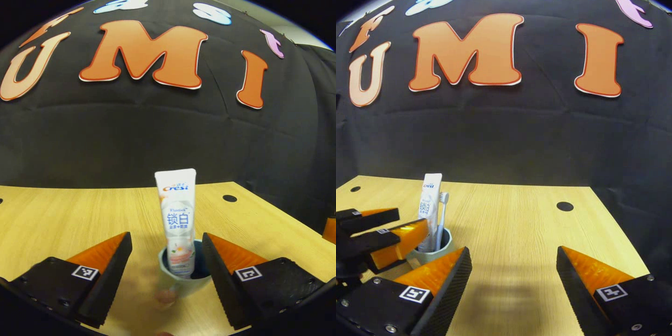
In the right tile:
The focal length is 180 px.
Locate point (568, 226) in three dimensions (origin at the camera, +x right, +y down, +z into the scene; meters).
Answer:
(0.154, 0.158, 0.381)

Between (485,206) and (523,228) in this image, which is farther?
(485,206)

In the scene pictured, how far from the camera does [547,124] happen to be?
48.6 centimetres

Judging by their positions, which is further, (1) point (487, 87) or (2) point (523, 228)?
(1) point (487, 87)

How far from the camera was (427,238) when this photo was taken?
0.234 m

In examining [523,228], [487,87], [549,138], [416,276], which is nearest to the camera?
[416,276]

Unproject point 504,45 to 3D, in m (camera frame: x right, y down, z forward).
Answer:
(-0.003, -0.381, 0.370)

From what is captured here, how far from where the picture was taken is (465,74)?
42.6 centimetres

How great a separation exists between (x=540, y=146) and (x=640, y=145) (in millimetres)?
354

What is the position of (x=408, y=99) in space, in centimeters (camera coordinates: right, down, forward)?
(-30.9, -25.7, 47.2)

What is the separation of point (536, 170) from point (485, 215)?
0.793 feet

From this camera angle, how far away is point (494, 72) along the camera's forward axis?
41.9 centimetres

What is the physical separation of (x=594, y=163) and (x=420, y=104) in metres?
0.603

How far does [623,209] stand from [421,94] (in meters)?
0.837

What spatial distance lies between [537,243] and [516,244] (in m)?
0.044

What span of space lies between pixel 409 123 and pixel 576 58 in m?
0.561

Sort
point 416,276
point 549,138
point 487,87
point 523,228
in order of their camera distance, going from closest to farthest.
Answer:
point 416,276 → point 523,228 → point 487,87 → point 549,138

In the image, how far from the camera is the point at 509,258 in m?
0.293

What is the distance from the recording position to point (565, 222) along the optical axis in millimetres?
399

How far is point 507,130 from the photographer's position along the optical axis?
50.9 centimetres

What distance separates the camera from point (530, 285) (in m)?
0.228

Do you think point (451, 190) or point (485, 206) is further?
point (451, 190)

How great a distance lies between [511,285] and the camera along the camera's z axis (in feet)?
0.748
